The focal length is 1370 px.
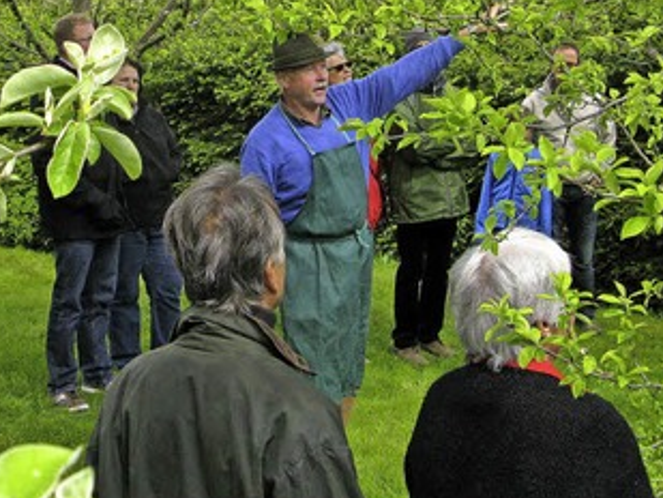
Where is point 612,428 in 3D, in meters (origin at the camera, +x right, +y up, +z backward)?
(0.59, -0.37, -2.85)

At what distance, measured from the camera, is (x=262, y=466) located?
2.68 meters

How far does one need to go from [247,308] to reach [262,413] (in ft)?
1.22

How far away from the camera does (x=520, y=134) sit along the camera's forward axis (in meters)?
3.27

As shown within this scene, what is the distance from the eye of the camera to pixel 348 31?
4.57 metres

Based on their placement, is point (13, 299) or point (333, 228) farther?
point (13, 299)

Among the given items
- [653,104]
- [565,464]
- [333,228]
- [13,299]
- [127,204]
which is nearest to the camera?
[565,464]

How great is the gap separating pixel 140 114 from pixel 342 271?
251 centimetres

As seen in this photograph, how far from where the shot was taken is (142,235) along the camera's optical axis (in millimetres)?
7857

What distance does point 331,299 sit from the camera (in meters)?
5.59

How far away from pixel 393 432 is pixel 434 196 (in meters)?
2.09

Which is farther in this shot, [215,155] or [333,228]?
[215,155]

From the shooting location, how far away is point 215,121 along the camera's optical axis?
14334 millimetres

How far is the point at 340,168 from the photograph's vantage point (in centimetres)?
558

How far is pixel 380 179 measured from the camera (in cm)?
886

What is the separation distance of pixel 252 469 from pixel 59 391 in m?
5.07

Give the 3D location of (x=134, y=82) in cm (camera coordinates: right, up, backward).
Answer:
(-98, 83, -683)

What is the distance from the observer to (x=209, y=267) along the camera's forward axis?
3039 millimetres

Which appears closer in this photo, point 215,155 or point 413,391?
point 413,391

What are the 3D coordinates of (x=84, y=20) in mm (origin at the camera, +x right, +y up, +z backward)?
(-1210, 1122, -6761)

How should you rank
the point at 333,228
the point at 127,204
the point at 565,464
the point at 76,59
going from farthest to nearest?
1. the point at 127,204
2. the point at 333,228
3. the point at 565,464
4. the point at 76,59

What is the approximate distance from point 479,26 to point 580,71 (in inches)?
14.0

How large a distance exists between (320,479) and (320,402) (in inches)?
7.0
